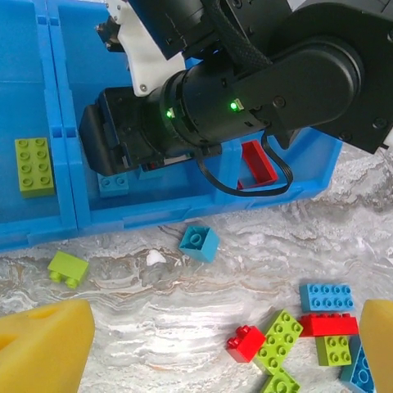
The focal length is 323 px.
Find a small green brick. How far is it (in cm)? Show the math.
Location: (67, 267)
Edges: (50, 262), (84, 277)
Size in pixels = √((84 - 50)² + (277 - 262)²) = 37 px
True size ≈ 3.4 cm
Depth = focal length × true size / size in pixels = 323 × 3.4 / 37 = 29.7 cm
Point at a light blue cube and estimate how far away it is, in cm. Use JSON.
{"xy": [199, 242], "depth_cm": 36.8}
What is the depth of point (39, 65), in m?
0.378
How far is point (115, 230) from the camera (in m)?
0.335
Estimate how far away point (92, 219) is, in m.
0.304
